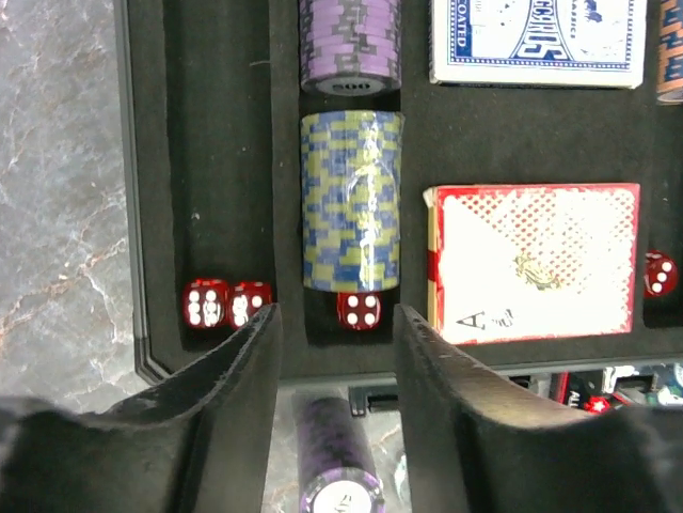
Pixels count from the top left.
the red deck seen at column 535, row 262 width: 2.6 inches
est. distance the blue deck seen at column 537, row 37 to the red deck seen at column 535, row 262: 3.5 inches
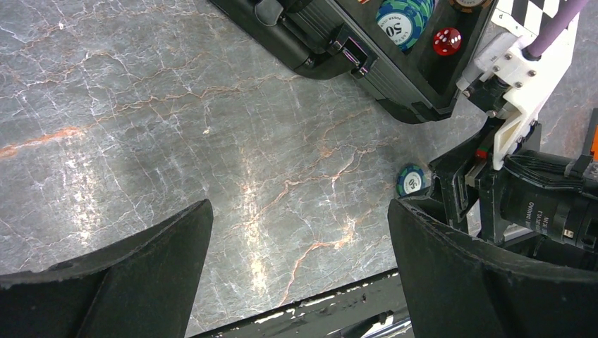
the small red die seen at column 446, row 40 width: 0.9 inches
